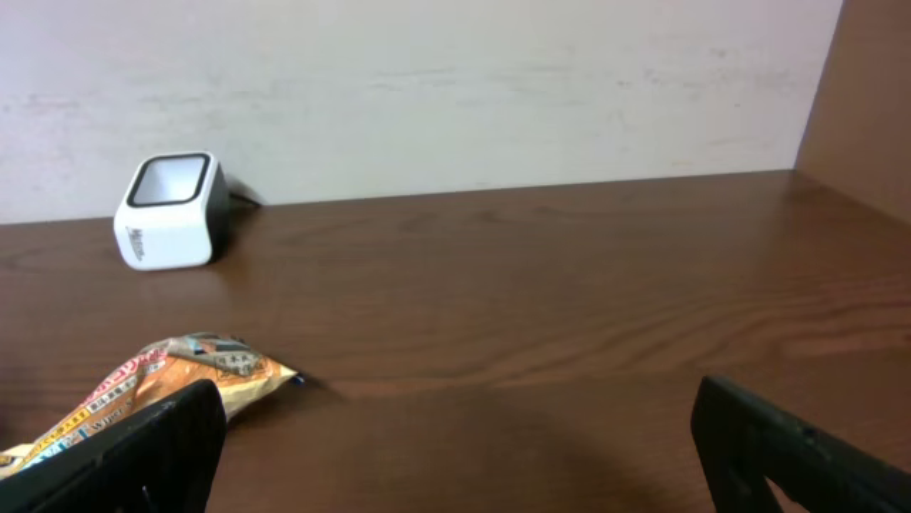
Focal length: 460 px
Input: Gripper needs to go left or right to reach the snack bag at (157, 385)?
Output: left
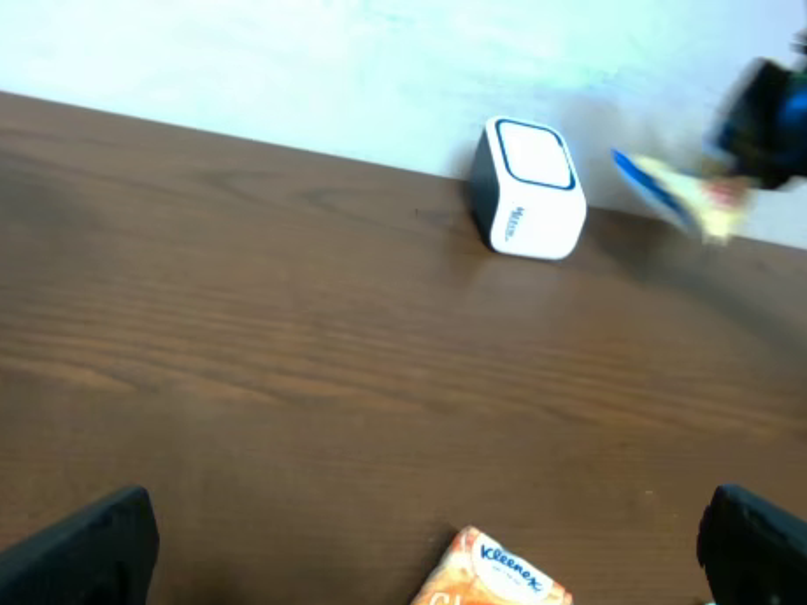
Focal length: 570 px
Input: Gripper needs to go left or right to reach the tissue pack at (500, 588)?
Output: right
